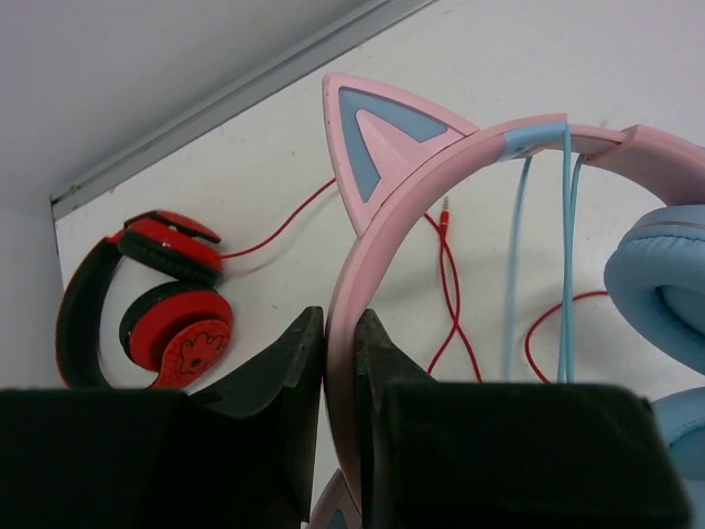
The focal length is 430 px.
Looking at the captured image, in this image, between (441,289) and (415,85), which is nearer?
(441,289)

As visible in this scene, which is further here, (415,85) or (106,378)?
(106,378)

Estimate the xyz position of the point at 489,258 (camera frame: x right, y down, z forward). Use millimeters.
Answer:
(106, -9, 339)

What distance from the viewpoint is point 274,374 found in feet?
0.290

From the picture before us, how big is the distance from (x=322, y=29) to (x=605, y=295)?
1.249 feet

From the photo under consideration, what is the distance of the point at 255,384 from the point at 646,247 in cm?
15.2

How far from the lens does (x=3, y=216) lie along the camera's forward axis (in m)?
0.561

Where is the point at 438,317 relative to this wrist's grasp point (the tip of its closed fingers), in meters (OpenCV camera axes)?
(0.072, 0.022, 0.194)

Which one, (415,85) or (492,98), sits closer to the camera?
(492,98)

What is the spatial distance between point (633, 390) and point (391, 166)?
264 mm

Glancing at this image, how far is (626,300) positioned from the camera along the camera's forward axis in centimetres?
18.1

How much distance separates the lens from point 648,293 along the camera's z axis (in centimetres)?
17.2

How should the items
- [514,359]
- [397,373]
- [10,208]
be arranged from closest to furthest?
[397,373] → [514,359] → [10,208]

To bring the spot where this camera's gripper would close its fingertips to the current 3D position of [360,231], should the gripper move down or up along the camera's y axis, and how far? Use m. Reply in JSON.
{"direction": "up", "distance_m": 0.028}

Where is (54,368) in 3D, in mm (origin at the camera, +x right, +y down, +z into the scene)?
(-380, 124, 536)

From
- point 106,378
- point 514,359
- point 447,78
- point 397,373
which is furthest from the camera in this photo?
point 106,378

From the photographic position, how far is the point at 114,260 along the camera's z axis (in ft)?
1.462

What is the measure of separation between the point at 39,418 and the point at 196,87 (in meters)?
0.526

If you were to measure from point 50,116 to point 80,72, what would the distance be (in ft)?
0.238

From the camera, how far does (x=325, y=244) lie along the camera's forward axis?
0.387 meters

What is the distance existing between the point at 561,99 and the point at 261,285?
30.1 centimetres

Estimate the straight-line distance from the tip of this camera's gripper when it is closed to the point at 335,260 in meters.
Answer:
0.233

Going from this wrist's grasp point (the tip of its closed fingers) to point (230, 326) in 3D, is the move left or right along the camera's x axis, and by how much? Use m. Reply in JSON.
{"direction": "left", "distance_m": 0.104}

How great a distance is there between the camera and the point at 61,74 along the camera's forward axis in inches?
16.66

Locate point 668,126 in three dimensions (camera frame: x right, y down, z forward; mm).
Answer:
(231, -107, 315)

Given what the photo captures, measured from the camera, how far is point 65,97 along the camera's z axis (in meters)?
0.447

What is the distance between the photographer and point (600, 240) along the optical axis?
1.034 ft
